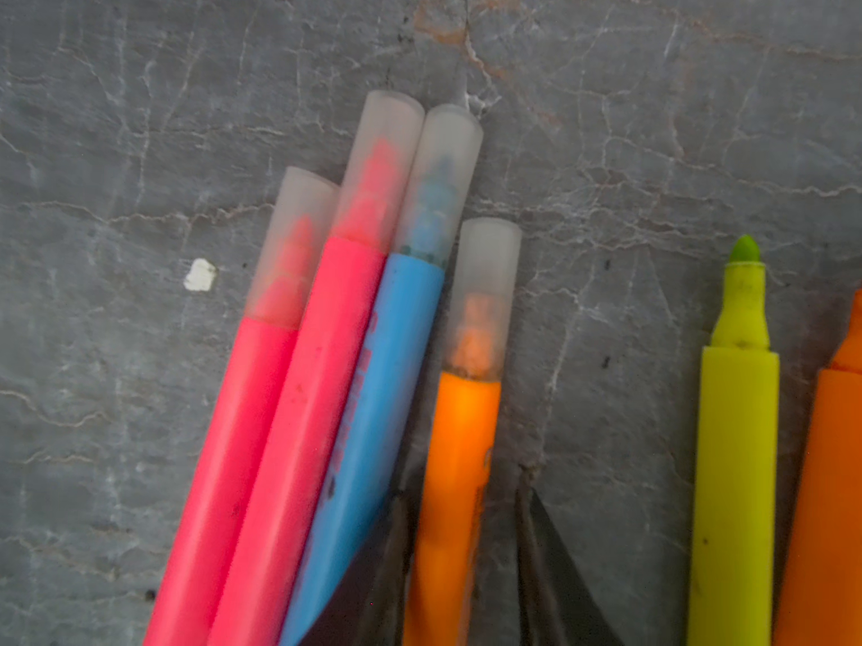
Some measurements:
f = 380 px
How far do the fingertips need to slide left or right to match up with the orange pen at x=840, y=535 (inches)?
Probably 3.3 inches right.
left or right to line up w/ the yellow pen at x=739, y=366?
Easy: right.
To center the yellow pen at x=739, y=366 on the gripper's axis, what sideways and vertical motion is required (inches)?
It's 2.5 inches right and 1.4 inches up.
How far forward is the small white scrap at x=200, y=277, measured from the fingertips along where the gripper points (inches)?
Approx. 1.4 inches.
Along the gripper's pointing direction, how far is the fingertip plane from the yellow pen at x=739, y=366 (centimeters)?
Estimated 0.8 centimeters.
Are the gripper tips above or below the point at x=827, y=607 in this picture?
The gripper tips appear above the point at x=827, y=607 in the picture.
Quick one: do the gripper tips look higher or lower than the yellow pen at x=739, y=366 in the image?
In the image, the gripper tips appear lower than the yellow pen at x=739, y=366.
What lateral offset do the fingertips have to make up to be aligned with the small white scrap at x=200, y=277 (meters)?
Around 0.070 meters left.
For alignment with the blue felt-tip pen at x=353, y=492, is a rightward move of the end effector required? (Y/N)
N
